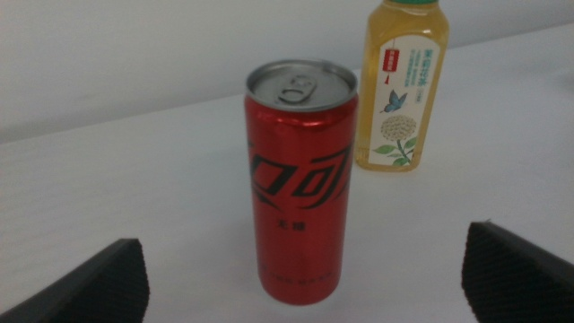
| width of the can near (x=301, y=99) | 5.3 cm |
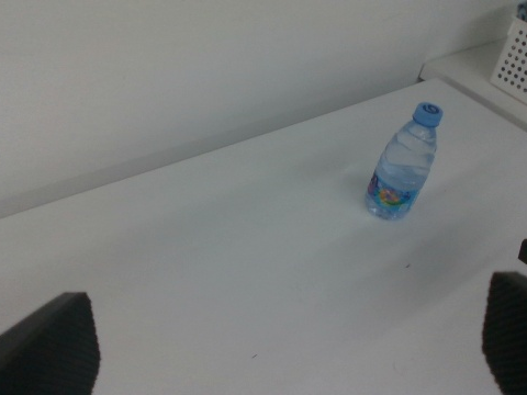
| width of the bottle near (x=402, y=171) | 6.1 cm |
